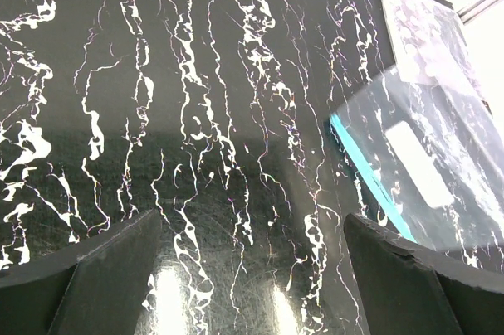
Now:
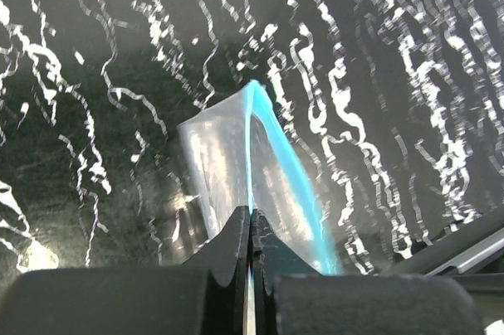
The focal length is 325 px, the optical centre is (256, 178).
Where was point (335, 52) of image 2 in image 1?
[394, 176]
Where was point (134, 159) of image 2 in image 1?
[269, 224]
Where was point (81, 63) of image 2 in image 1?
[247, 152]
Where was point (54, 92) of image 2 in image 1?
[229, 168]
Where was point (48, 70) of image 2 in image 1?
[228, 153]
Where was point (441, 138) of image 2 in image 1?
[462, 252]
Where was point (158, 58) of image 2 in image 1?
[290, 158]
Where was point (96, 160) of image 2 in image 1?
[247, 220]
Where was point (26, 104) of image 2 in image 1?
[212, 173]
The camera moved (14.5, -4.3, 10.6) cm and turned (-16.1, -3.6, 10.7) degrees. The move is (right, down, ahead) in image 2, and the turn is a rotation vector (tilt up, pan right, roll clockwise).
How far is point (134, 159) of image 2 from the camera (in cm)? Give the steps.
In image 1: (269, 224)
Lens distortion: small
Corrected for the turn = (269, 224) rotated by (16.1, 3.6, -10.7) degrees = (289, 127)
Parallax in x = 289 - 134 = 155 px
Pixels from centre = 289 - 256 = 33 px
Depth = (focal length * move right - pixels from centre * move ahead) / parallax = (325 * 14.5 - 33 * 10.6) / 155 = (4712.5 - 349.8) / 155 = 4362.7 / 155 = 28.1 cm
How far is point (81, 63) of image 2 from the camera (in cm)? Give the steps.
In image 1: (247, 152)
Lens distortion: small
Corrected for the turn = (247, 152) rotated by (16.1, 3.6, -10.7) degrees = (254, 56)
Parallax in x = 254 - 81 = 173 px
Pixels from centre = 254 - 256 = -2 px
Depth = (focal length * move right - pixels from centre * move ahead) / parallax = (325 * 14.5 - (-2) * 10.6) / 173 = (4712.5 - (-21.2)) / 173 = 4733.7 / 173 = 27.4 cm
